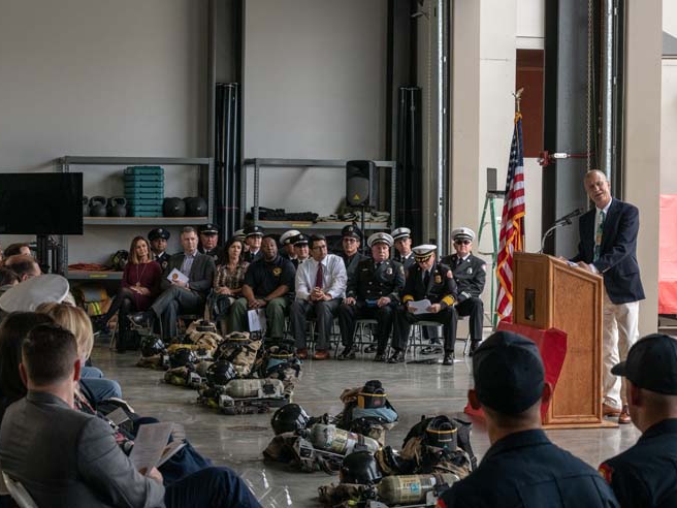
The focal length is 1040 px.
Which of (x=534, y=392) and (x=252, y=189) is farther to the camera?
(x=252, y=189)

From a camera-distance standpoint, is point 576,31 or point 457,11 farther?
point 457,11

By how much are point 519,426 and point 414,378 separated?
24.9 ft

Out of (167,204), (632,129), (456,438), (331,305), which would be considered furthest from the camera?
(167,204)

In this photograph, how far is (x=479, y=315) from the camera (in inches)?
437

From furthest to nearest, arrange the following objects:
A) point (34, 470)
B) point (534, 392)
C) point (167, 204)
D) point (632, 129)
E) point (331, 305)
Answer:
1. point (167, 204)
2. point (331, 305)
3. point (632, 129)
4. point (34, 470)
5. point (534, 392)

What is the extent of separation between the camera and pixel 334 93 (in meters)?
15.2

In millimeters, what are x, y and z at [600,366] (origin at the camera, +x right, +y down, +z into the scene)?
(1788, 765, 7087)

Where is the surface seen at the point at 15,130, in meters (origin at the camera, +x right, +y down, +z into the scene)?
(-4.47, -1.71, 14.32)

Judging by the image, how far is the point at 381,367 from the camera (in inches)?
418

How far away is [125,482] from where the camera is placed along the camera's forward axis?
299 cm

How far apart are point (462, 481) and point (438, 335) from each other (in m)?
10.4

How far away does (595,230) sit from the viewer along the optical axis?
7.42 meters

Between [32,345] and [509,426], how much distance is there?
153cm

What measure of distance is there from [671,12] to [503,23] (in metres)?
2.66

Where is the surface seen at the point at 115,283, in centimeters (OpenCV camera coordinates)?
(-313, 41, 1451)

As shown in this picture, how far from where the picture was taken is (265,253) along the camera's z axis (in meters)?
12.2

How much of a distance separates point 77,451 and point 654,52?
6612 millimetres

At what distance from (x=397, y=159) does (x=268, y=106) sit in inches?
79.7

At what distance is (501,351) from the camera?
2.28m

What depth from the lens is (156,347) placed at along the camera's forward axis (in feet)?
34.3

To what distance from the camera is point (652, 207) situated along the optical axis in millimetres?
8325

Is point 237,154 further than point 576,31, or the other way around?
point 237,154
